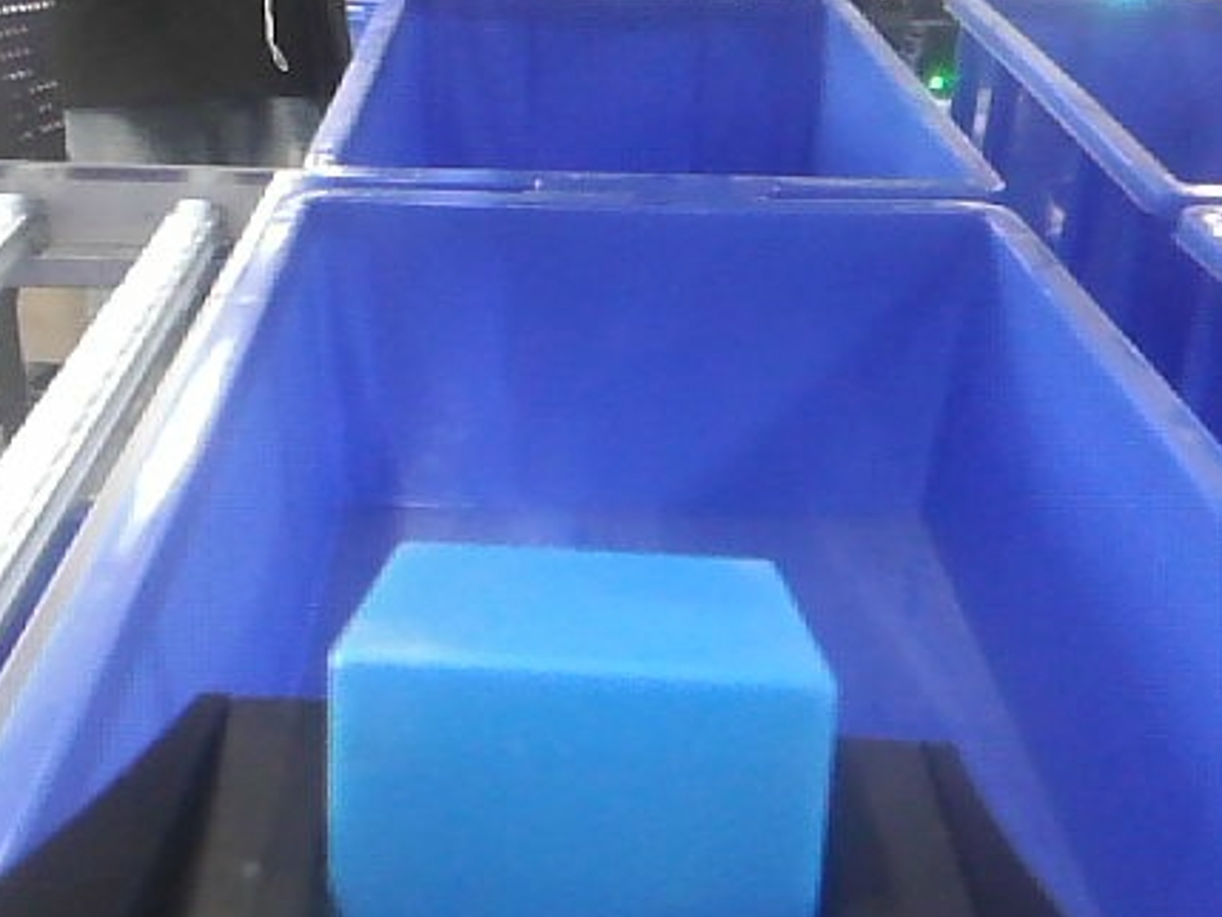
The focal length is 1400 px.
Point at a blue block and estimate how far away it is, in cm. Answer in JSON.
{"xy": [585, 824], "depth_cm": 9.6}
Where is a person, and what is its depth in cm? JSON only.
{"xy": [195, 27], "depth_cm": 176.8}
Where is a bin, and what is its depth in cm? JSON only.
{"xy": [633, 380], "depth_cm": 69.1}
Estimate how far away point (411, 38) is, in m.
1.006
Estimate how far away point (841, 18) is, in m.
0.993
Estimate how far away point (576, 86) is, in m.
1.074
